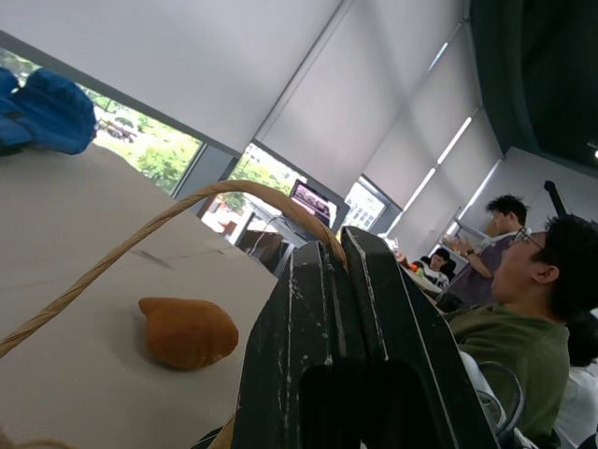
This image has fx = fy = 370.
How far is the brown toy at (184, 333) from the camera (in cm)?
32.9
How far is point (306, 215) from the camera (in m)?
0.085
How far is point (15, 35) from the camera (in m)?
0.762
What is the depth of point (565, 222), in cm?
84.6
